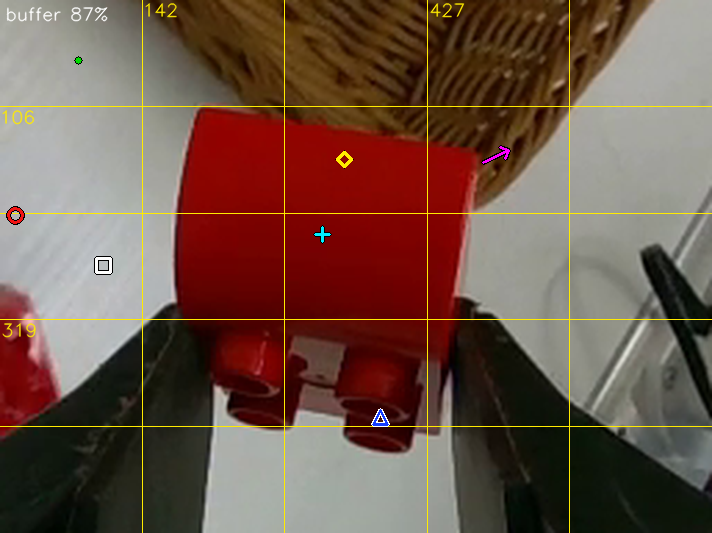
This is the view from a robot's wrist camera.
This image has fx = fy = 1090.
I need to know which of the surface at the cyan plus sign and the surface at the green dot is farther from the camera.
surface at the green dot
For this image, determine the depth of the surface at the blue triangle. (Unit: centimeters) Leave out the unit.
13.3
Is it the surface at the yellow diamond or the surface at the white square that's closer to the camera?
surface at the yellow diamond
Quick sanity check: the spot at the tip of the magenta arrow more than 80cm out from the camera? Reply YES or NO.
NO.
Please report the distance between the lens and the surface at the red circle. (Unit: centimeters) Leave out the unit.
29.6
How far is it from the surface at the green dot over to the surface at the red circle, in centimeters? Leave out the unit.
4.6
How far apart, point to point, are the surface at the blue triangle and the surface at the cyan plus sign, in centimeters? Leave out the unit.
2.6
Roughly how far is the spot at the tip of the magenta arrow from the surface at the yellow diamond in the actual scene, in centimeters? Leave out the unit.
20.5
